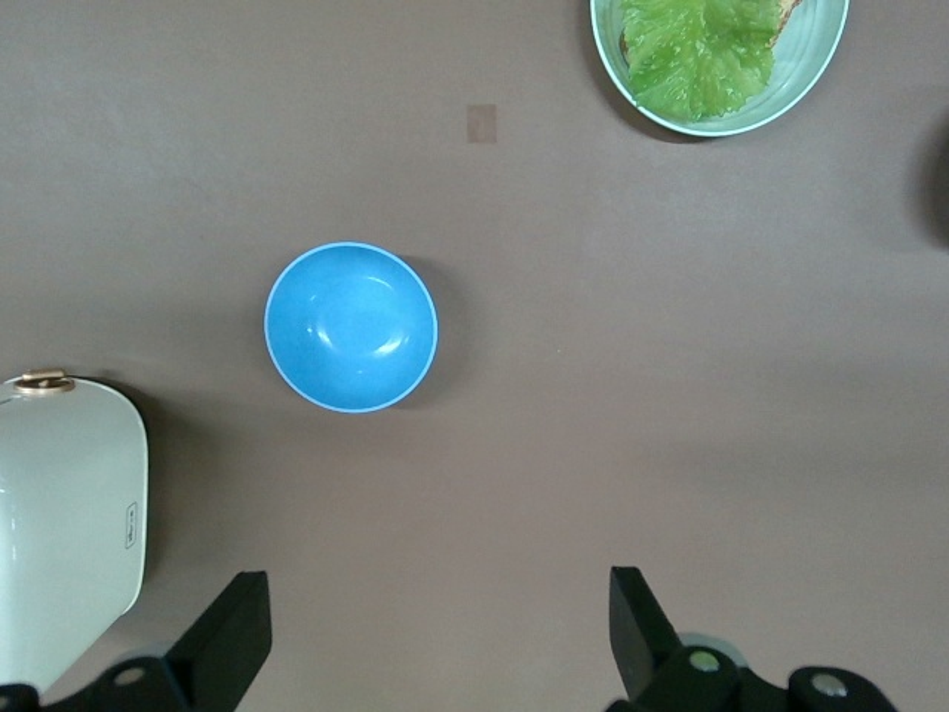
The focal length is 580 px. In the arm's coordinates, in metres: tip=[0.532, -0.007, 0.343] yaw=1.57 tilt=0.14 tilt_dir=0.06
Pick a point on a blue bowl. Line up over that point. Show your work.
Blue bowl: pixel (350, 322)
Spot straight below the gripper: (463, 344)
Gap right in the picture ~ -0.097 m
Gap up in the picture ~ 0.022 m
Picture right, in the arm's axes = (cos(yaw), sin(yaw)) = (cos(1.57), sin(1.57)) = (0.001, 1.000)
Picture up, in the arm's axes = (-sin(yaw), cos(yaw)) = (-1.000, 0.001)
Move = gap right * picture right + gap up * picture up = -0.097 * (0.001, 1.000) + 0.022 * (-1.000, 0.001) = (-0.022, -0.097) m
New position = tip + move = (0.532, -0.007) + (-0.022, -0.097) = (0.510, -0.104) m
Length of the move = sqrt((-0.022)**2 + (-0.097)**2) = 0.099 m
Already lined up (within 0.02 m)? 0.099 >= 0.02, so no
